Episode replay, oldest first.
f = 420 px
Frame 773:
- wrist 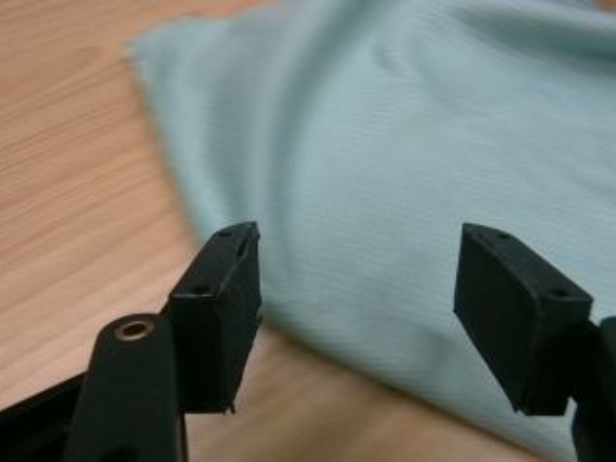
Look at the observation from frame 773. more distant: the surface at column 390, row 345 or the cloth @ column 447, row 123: cloth @ column 447, row 123
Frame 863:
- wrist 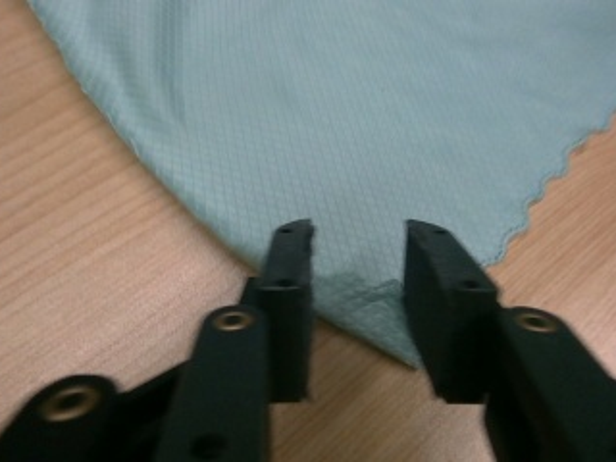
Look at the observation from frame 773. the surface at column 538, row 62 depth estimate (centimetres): 18.4
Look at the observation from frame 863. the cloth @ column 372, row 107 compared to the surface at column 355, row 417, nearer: surface at column 355, row 417
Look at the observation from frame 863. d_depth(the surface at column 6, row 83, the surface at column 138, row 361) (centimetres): 4.4
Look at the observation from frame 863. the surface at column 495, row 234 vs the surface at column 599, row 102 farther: surface at column 599, row 102
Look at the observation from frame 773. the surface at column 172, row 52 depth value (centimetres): 18.7
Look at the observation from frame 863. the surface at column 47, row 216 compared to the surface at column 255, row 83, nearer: surface at column 47, row 216
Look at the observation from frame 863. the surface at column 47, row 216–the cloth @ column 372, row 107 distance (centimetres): 11.3
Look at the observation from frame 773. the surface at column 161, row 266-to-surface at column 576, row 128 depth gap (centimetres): 3.0
